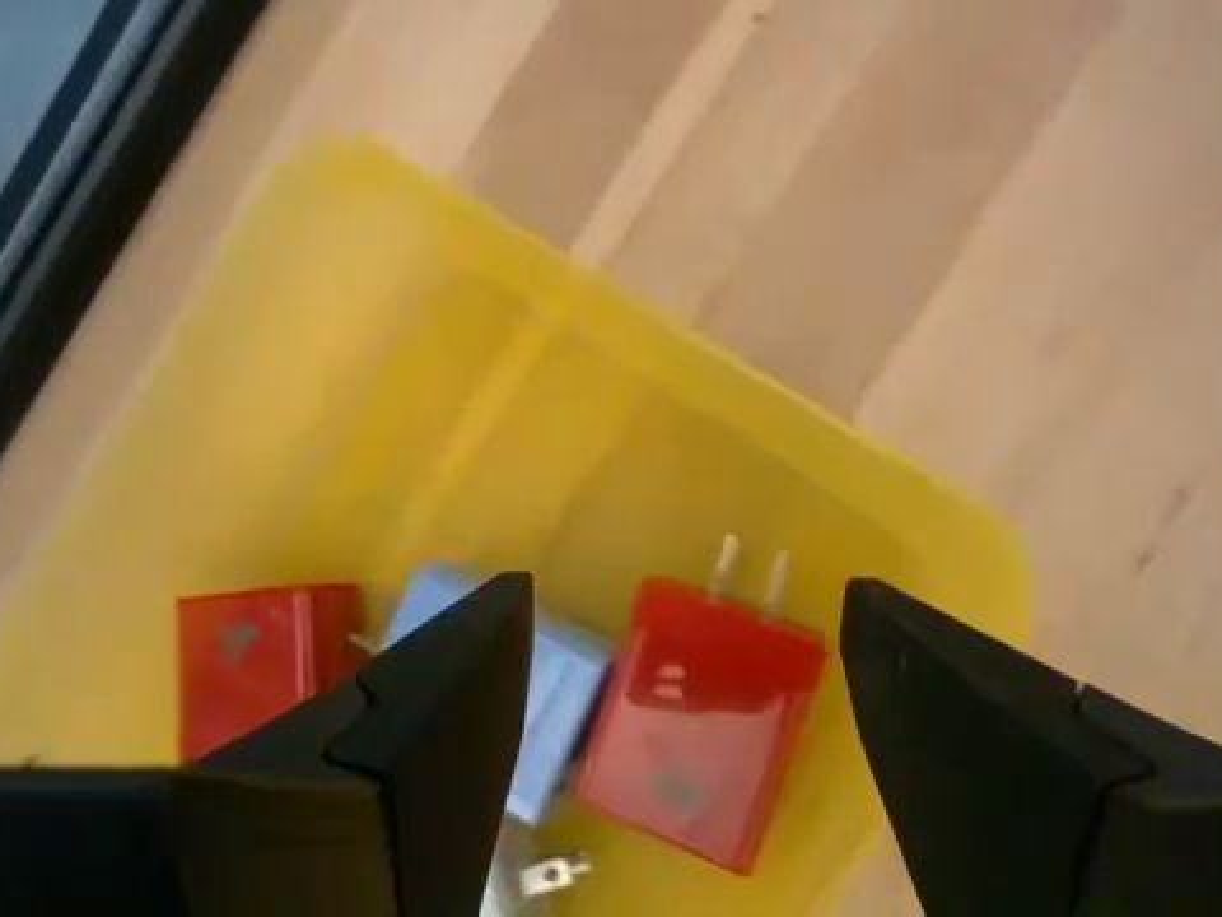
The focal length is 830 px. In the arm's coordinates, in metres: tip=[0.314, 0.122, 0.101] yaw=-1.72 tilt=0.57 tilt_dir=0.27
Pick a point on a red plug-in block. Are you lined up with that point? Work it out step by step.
Red plug-in block: pixel (696, 722)
Spot straight below the gripper: (745, 609)
Error right in the picture: about -0.011 m
Error up in the picture: about -0.025 m
Picture right, in the arm's axes = (cos(yaw), sin(yaw)) = (cos(-1.72), sin(-1.72)) = (-0.149, -0.989)
Picture up, in the arm's axes = (-sin(yaw), cos(yaw)) = (0.989, -0.149)
Move = error right * picture right + error up * picture up = -0.011 * (-0.149, -0.989) + (-0.025) * (0.989, -0.149) = (-0.023, 0.015) m
Goal = tip + move = (0.314, 0.122) + (-0.023, 0.015) = (0.291, 0.137) m
Distance to move = sqrt((-0.023)^2 + 0.015^2) = 0.027 m
Lined up (within 0.02 m)? 0.027 >= 0.02, so no
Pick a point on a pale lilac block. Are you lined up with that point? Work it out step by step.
Pale lilac block: pixel (548, 714)
Spot straight below the gripper: (745, 609)
Error right in the picture: about -0.046 m
Error up in the picture: about -0.024 m
Picture right, in the arm's axes = (cos(yaw), sin(yaw)) = (cos(-1.72), sin(-1.72)) = (-0.149, -0.989)
Picture up, in the arm's axes = (-sin(yaw), cos(yaw)) = (0.989, -0.149)
Move = error right * picture right + error up * picture up = -0.046 * (-0.149, -0.989) + (-0.024) * (0.989, -0.149) = (-0.017, 0.049) m
Goal = tip + move = (0.314, 0.122) + (-0.017, 0.049) = (0.297, 0.171) m
Distance to move = sqrt((-0.017)^2 + 0.049^2) = 0.052 m
Lined up (within 0.02 m)? 0.052 >= 0.02, so no
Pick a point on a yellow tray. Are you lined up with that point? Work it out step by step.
Yellow tray: pixel (808, 485)
Spot straight below the gripper: (745, 609)
Error right in the picture: about 0.014 m
Error up in the picture: about 0.032 m
Picture right, in the arm's axes = (cos(yaw), sin(yaw)) = (cos(-1.72), sin(-1.72)) = (-0.149, -0.989)
Picture up, in the arm's axes = (-sin(yaw), cos(yaw)) = (0.989, -0.149)
Move = error right * picture right + error up * picture up = 0.014 * (-0.149, -0.989) + 0.032 * (0.989, -0.149) = (0.030, -0.019) m
Goal = tip + move = (0.314, 0.122) + (0.030, -0.019) = (0.344, 0.103) m
Distance to move = sqrt(0.030^2 + (-0.019)^2) = 0.036 m
Lined up (within 0.02 m)? 0.036 >= 0.02, so no
